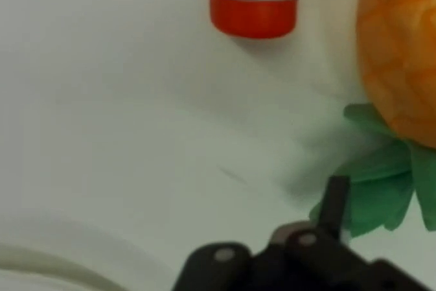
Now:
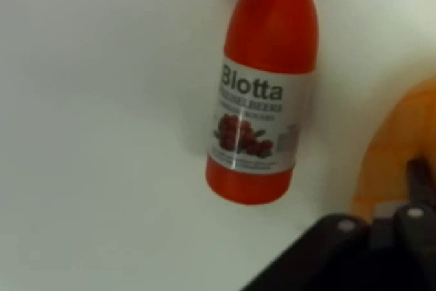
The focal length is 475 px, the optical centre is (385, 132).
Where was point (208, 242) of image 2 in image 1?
[227, 108]
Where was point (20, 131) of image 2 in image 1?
out of view
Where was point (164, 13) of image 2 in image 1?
out of view
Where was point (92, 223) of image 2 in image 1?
[111, 92]
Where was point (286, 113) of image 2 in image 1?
out of view
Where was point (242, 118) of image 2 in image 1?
out of view
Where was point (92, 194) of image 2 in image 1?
[105, 59]
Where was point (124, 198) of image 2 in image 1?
[136, 62]
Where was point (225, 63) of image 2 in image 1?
out of view
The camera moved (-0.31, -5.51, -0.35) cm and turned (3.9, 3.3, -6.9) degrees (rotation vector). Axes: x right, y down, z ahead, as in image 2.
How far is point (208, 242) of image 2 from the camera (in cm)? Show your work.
In image 1: (227, 108)
Lens distortion: small
Corrected for the turn = (227, 108) rotated by (-3.9, -3.3, 6.9) degrees = (199, 119)
Shift in y = 119 - 242 = -123 px
Pixels from centre = 119 - 132 = -13 px
Depth = (focal length × move down - pixels from centre × move ahead) / shift = (475 × (-5.51) - (-13) × (-0.35)) / (-123) = (-2617.25 - 4.55) / (-123) = -2621.8 / (-123) = 21.3 cm
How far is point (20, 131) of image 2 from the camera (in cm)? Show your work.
In image 1: out of view, so can't triangulate
Depth by eye ≈ 17.4 cm
